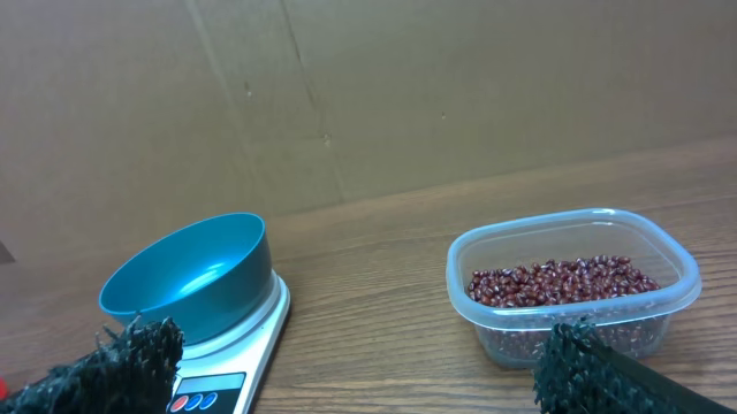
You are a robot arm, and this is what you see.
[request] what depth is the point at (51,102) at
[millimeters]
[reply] Roughly 666 millimeters from the viewpoint.
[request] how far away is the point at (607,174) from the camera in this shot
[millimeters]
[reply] Somewhere near 507 millimeters.
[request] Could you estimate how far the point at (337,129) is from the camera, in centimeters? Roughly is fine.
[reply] It's roughly 60 centimeters from the lens.
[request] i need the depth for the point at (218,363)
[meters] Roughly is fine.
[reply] Approximately 0.34 meters.
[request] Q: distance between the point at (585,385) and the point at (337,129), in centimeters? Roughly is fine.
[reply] 56 centimeters or so.
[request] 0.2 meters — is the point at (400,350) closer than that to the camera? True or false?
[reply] false
